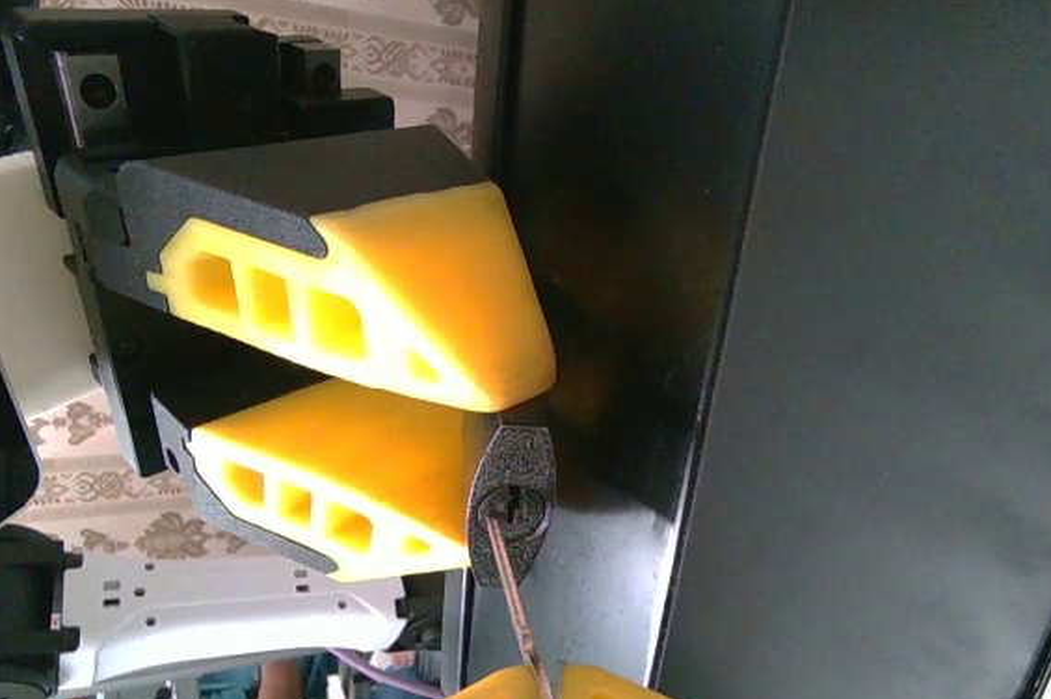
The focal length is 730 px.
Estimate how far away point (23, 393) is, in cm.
13.8
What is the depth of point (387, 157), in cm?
12.6
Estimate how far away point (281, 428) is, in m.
0.140
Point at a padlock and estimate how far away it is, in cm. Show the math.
Position in the image: (531, 469)
Edge pixels: (469, 502), (555, 502)
Apparent size = 555 - 469 = 86 px
Actual size ≈ 1.3 cm
Depth = focal length × actual size / apparent size = 730 × 1.3 / 86 = 11.0 cm
